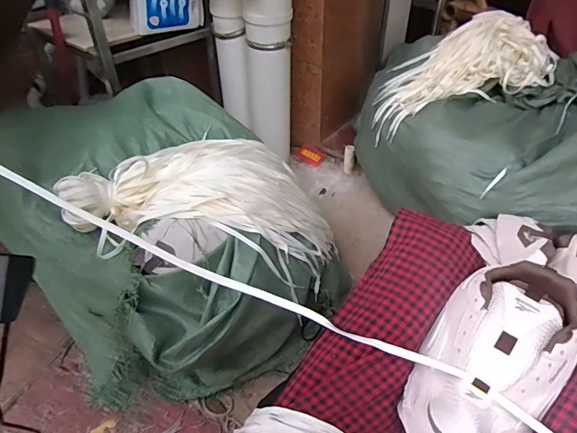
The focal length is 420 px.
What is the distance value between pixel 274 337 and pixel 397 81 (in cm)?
64.3

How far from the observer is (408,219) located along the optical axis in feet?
1.698

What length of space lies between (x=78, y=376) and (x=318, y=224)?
0.598 meters

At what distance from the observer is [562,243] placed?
0.725m

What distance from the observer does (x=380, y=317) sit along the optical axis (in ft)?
1.511

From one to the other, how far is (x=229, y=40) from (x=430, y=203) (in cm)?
64.9

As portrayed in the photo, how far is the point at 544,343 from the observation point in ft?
1.283

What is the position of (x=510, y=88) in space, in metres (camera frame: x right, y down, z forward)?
(0.465, -0.267, 0.883)

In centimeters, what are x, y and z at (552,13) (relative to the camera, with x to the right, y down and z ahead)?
(70.3, -53.8, 112.5)

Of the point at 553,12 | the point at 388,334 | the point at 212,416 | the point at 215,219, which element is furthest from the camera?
the point at 553,12

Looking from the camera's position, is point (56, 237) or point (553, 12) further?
point (553, 12)

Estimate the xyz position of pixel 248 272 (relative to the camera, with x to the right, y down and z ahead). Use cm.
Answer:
(-6.5, 9.0, 67.7)

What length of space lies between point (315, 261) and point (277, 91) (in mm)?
565

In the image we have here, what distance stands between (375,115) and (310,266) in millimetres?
410

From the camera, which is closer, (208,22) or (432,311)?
(432,311)

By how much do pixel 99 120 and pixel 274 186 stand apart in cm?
37.0

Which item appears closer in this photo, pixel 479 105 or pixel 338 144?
pixel 479 105

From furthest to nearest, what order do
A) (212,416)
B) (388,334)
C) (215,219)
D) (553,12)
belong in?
(553,12) > (212,416) > (215,219) > (388,334)

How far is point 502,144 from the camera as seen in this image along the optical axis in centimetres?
81.3

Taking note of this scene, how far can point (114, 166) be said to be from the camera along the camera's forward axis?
0.782 m

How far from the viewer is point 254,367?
2.750 feet

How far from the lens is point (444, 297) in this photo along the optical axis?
0.466 meters

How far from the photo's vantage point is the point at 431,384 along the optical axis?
0.426 metres
